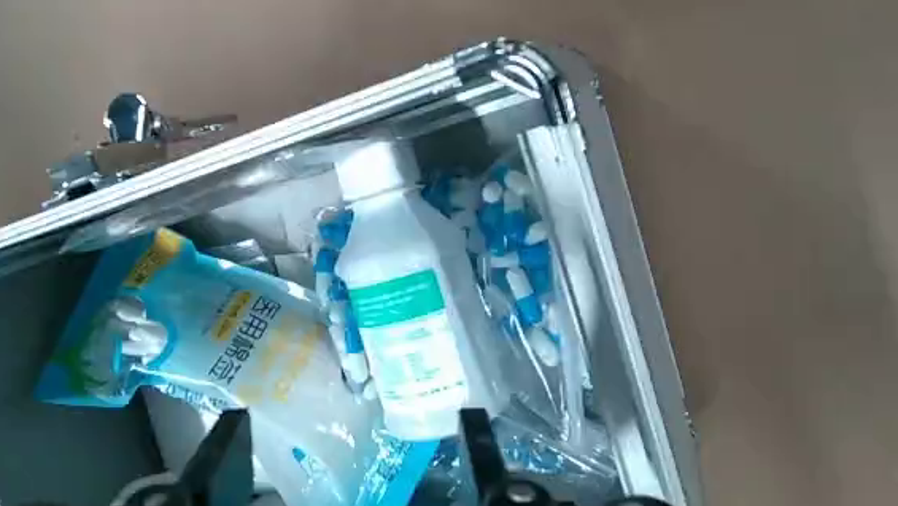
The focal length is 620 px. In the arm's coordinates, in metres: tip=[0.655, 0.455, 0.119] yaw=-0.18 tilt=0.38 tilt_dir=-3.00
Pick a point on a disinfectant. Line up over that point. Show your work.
Disinfectant: at (398, 311)
Spot straight below the gripper: (418, 351)
Error right in the picture ≈ -0.007 m
Error up in the picture ≈ 0.012 m
Picture right, in the arm's axes = (cos(yaw), sin(yaw)) = (cos(-0.18), sin(-0.18)) = (0.984, -0.179)
Picture up, in the arm's axes = (-sin(yaw), cos(yaw)) = (0.179, 0.984)
Move = error right · picture right + error up · picture up = -0.007 · (0.984, -0.179) + 0.012 · (0.179, 0.984) = (-0.005, 0.013) m
New position = tip + move = (0.655, 0.455) + (-0.005, 0.013) = (0.650, 0.468) m
Distance to move = √((-0.005)² + 0.013²) = 0.014 m
Lined up before the move (within 0.02 m)? 0.014 < 0.02, so yes
